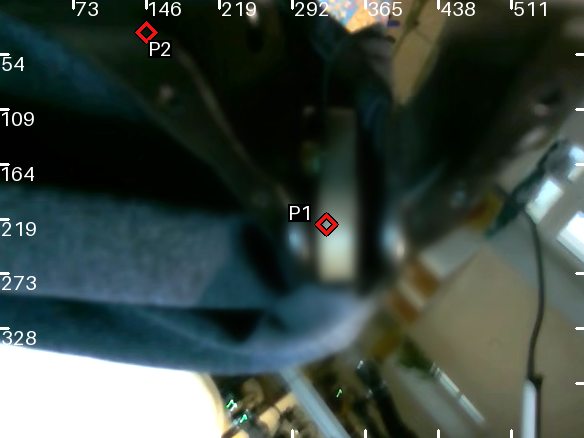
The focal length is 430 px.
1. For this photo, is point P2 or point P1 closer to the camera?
Point P2.
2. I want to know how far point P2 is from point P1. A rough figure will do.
About 5 cm.
